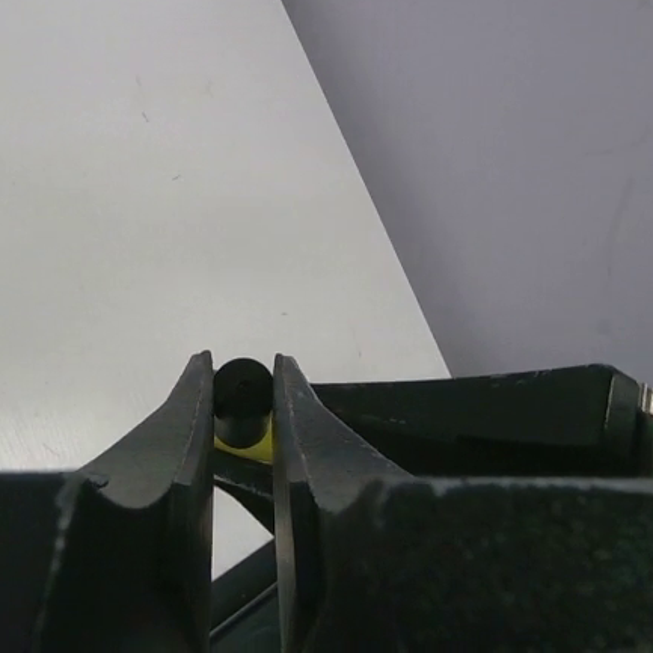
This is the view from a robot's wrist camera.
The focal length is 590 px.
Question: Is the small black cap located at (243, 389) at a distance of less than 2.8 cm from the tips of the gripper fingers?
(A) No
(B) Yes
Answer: (B) Yes

